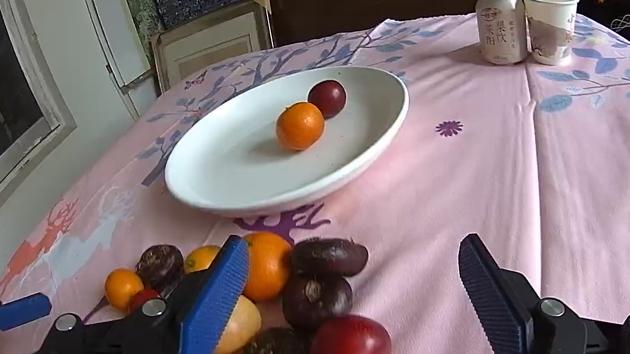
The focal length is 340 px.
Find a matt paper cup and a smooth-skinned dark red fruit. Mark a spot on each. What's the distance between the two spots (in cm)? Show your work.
Matt paper cup: pixel (549, 27), depth ≈ 33.0 cm
Smooth-skinned dark red fruit: pixel (326, 99), depth ≈ 34.3 cm
Gap in the image plane ≈ 27.1 cm
Depth gap = 34.3 − 33.0 = 1.3 cm
Distance = √(gap in the image plane² + depth gap²) = √(27.1² + 1.3²) = 27.1 cm
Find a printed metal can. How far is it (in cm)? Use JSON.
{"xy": [501, 27], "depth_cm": 36.3}
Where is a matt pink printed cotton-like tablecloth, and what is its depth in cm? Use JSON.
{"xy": [545, 161], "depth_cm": 23.7}
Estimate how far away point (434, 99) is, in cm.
35.9
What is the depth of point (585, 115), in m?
0.26
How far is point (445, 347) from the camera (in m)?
0.15
